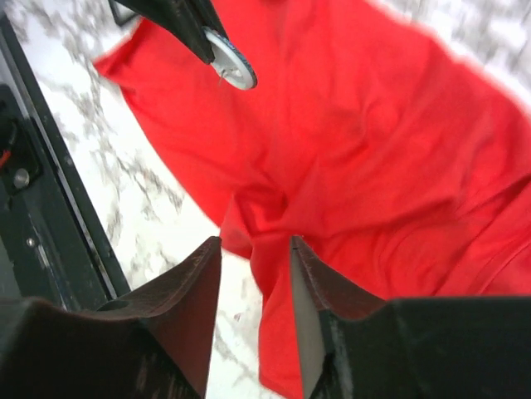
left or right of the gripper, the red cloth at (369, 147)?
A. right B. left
A. right
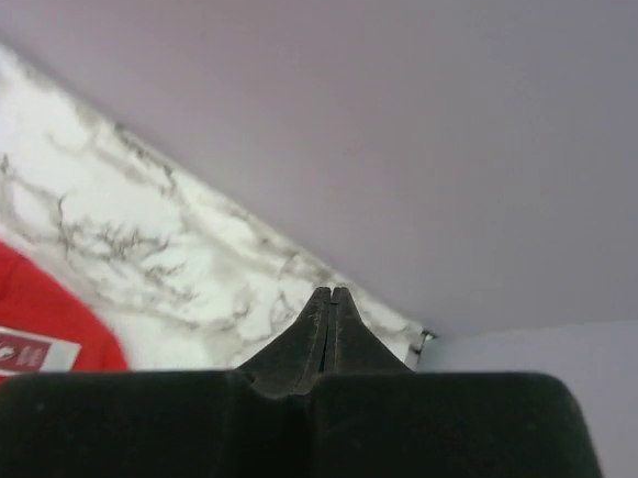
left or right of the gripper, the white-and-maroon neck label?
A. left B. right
A. left
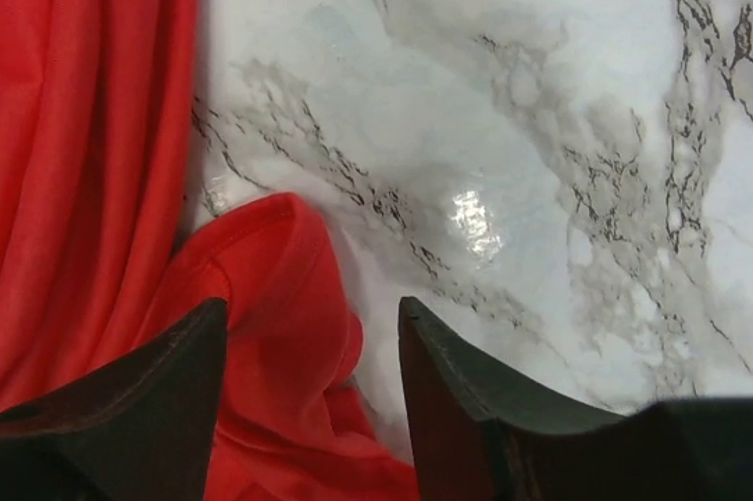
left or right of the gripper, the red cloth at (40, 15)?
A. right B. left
B. left
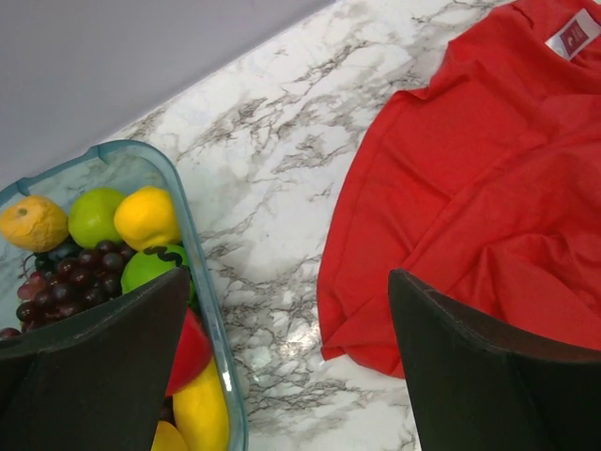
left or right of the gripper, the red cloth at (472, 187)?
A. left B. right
B. right
